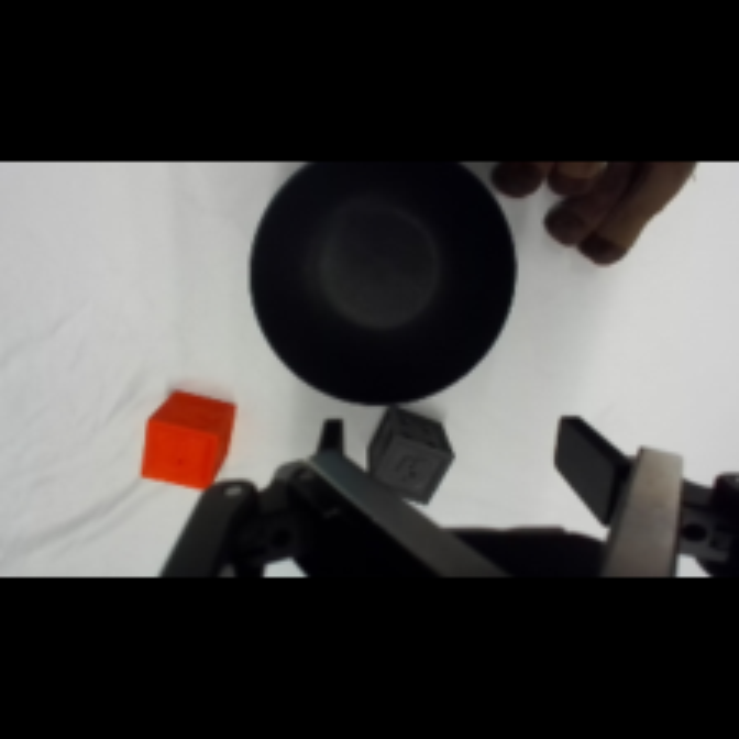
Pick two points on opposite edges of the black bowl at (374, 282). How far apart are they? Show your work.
True span ≈ 17.7 cm
Opposite edges: (252, 283), (513, 283)
Span in pixels = 513 - 252 = 261 px
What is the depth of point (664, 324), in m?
0.350
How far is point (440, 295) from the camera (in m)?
0.326
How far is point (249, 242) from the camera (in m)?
0.311
